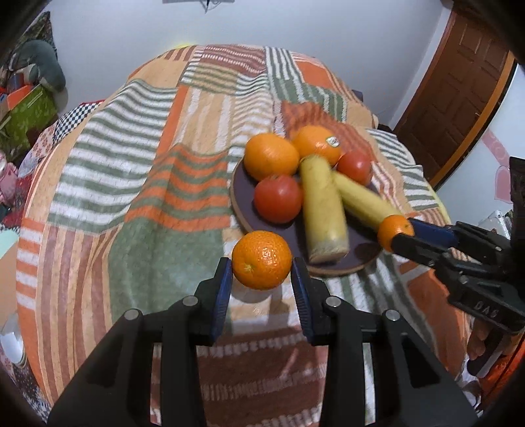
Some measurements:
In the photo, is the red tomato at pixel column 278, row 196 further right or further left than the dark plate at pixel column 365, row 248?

left

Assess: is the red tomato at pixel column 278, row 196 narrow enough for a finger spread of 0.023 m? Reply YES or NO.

NO

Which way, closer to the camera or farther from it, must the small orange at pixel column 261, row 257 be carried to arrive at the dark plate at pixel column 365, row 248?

farther

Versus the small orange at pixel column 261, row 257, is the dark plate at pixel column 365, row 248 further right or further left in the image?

right

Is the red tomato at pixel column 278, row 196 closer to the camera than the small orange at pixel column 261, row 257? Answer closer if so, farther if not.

farther

